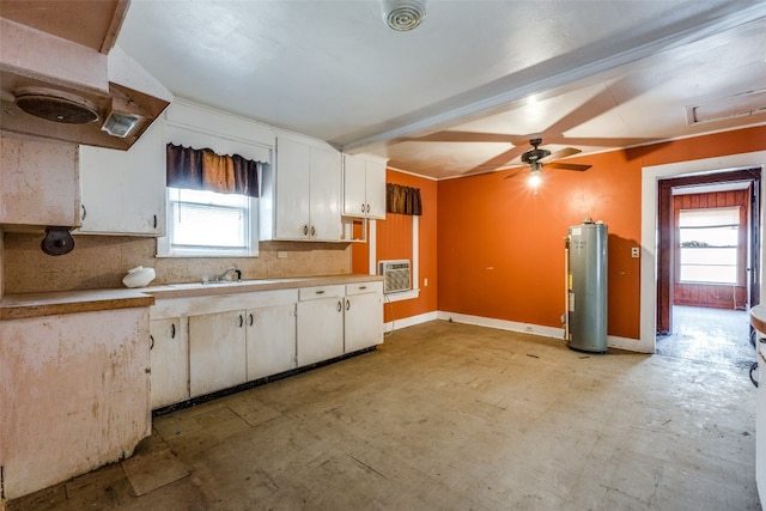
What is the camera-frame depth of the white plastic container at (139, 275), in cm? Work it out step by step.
Edge pixels: (122, 278), (156, 274)
Actual size parallel to the image plane: about 27.3 cm
Size in the image = sqrt((156 - 122)^2 + (278 - 274)^2) = 34 px
Focal length: about 340 px
Depth = focal length * actual size / size in the image = 340 * 27.3 / 34 = 273.0 cm
